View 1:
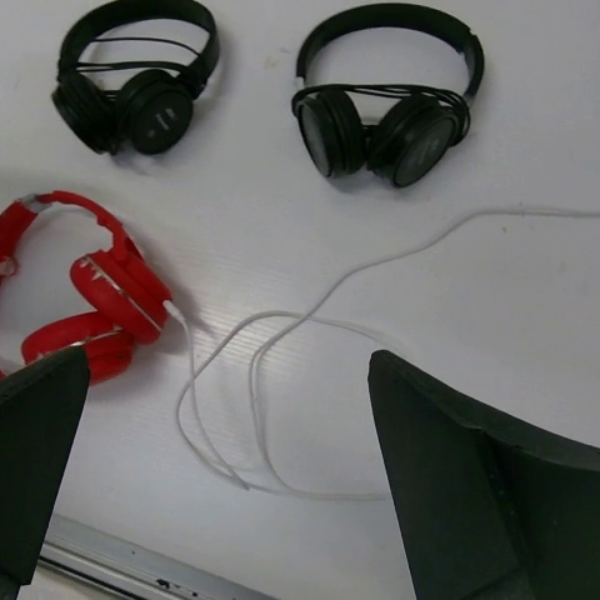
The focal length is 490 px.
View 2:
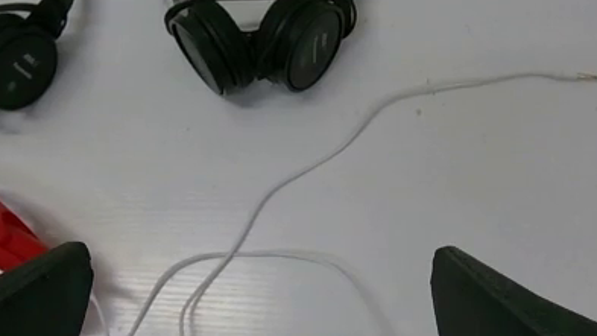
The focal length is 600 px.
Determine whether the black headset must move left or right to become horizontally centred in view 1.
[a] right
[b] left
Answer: [a] right
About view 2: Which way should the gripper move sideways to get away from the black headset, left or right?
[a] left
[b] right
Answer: [b] right
